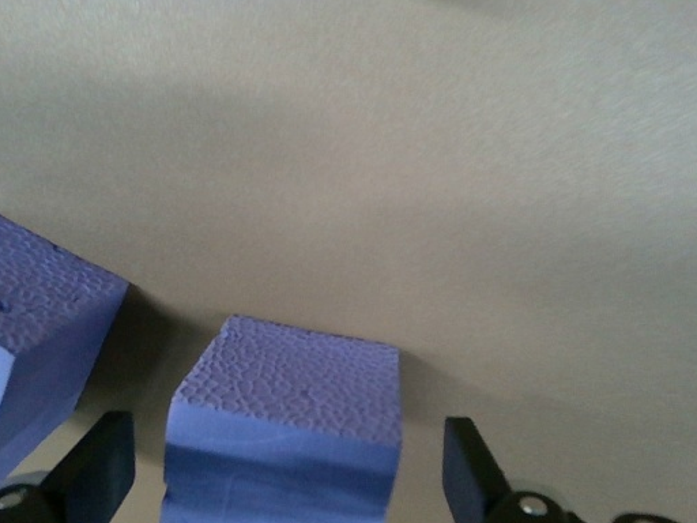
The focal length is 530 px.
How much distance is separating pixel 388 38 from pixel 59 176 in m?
0.120

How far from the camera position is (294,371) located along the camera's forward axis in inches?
6.11

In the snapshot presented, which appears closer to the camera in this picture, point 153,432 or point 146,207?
point 146,207

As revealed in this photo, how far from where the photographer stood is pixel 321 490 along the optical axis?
0.133m

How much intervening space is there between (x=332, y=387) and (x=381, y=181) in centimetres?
6.6

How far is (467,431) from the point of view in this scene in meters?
0.142

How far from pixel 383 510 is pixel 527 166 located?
0.356 ft

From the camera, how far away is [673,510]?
195mm

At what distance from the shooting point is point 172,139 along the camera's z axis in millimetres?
171

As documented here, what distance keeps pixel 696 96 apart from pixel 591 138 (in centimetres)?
3.1

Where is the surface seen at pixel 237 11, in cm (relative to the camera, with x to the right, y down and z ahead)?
(-3.5, -7.8, 15.9)

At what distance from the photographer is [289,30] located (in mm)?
160

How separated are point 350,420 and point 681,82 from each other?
0.137 meters

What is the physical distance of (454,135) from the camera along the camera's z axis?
166mm

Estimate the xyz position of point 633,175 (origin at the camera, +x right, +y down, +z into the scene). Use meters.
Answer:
(0.088, -0.027, 0.166)

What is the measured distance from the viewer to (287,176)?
17.2 centimetres

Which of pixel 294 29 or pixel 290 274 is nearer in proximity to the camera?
pixel 294 29

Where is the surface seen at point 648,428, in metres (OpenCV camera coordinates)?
(0.103, 0.057, 0.188)

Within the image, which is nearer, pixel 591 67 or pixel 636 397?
pixel 591 67

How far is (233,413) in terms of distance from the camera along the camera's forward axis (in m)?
0.130
